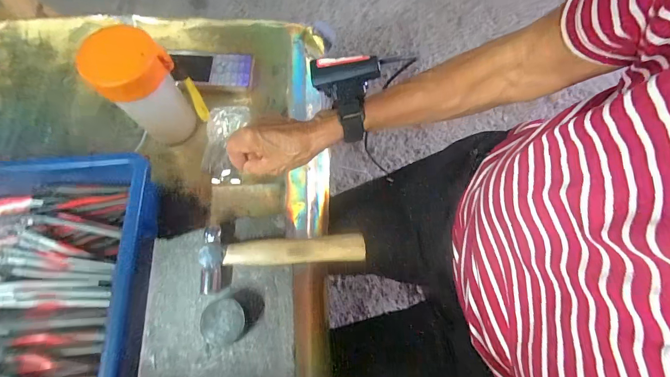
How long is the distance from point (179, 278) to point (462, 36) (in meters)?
1.242

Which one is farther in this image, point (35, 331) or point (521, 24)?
point (521, 24)

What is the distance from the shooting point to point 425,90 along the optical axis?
1.101 ft

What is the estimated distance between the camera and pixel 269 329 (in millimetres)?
306

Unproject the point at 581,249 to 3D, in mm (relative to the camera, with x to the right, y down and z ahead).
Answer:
(157, 39, 217)

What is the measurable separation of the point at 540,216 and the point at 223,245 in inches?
10.39

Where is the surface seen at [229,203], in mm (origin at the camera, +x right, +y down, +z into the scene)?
(-125, 18, 404)

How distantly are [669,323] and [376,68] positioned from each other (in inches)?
10.93

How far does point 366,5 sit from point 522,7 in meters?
0.563

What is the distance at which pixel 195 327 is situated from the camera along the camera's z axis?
30.4 cm

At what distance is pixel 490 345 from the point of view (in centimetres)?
30.1

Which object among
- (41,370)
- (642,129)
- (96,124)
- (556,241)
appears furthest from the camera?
(96,124)

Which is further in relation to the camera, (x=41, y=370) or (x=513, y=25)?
(x=513, y=25)

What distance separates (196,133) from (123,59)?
13.3 cm

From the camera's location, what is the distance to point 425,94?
336 millimetres

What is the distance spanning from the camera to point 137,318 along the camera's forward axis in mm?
317

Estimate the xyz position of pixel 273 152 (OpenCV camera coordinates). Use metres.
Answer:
(-0.065, -0.038, 0.363)

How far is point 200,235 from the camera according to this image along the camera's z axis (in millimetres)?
334

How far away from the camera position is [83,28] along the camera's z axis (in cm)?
47.4

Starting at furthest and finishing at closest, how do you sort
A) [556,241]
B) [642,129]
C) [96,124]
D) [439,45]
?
[439,45] → [96,124] → [556,241] → [642,129]

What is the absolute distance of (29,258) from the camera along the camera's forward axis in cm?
31.6

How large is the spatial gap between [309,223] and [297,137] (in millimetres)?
111

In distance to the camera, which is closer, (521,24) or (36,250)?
(36,250)
